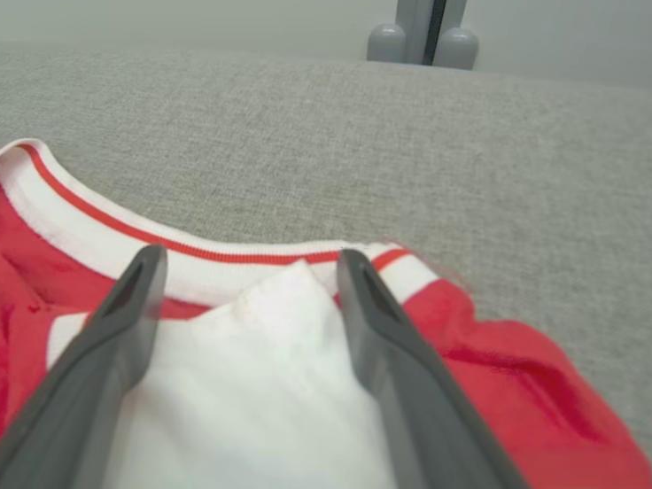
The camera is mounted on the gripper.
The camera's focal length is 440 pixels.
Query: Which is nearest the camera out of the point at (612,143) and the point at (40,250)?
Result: the point at (40,250)
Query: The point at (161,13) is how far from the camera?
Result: 50.3 centimetres
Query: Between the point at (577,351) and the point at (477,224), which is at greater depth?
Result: the point at (477,224)
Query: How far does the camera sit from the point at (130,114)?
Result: 17.5 centimetres
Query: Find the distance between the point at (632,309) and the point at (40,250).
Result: 16.5 centimetres
